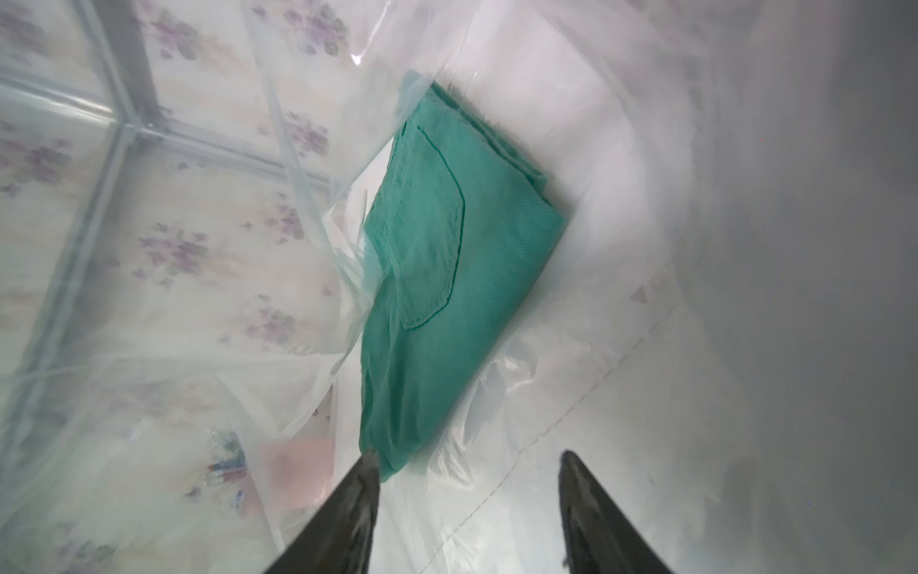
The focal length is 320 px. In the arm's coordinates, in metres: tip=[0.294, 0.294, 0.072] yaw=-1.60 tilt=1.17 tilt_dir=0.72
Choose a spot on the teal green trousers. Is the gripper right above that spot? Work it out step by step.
Teal green trousers: at (447, 249)
Going straight down, the gripper lands at: (606, 448)
Gap right in the picture ≈ -0.099 m
Gap up in the picture ≈ 0.109 m
Picture right, in the arm's axes = (cos(yaw), sin(yaw)) = (cos(-1.60), sin(-1.60)) = (-0.029, -1.000)
Picture up, in the arm's axes = (-sin(yaw), cos(yaw)) = (1.000, -0.029)
Move = gap right · picture right + gap up · picture up = -0.099 · (-0.029, -1.000) + 0.109 · (1.000, -0.029) = (0.112, 0.096) m
Goal = tip + move = (0.294, 0.294) + (0.112, 0.096) = (0.406, 0.390) m
Distance to move = √(0.112² + 0.096²) = 0.148 m
Lined up (within 0.02 m)? 0.148 ≥ 0.02, so no
